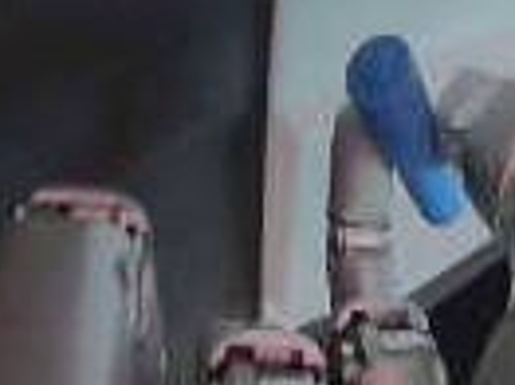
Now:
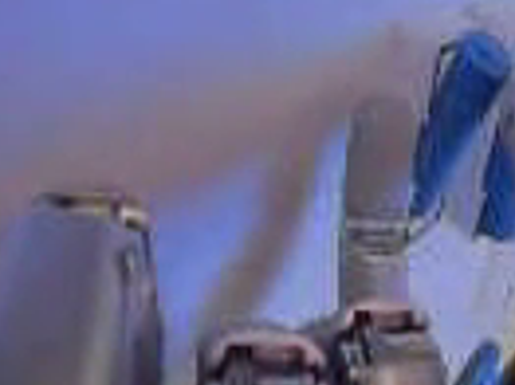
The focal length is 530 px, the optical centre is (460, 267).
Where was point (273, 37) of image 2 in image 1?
out of view
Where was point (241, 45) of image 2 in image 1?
out of view
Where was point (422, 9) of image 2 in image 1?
out of view
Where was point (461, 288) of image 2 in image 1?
out of view
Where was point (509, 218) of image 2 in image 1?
out of view
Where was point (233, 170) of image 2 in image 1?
out of view
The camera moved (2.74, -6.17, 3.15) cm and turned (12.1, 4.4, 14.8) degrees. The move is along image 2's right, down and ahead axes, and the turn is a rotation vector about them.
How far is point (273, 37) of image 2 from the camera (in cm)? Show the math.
Same point in image 1: out of view, so can't triangulate
Depth ≈ 10.0 cm
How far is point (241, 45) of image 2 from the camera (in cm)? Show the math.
Same point in image 1: out of view, so can't triangulate
Depth ≈ 9.4 cm
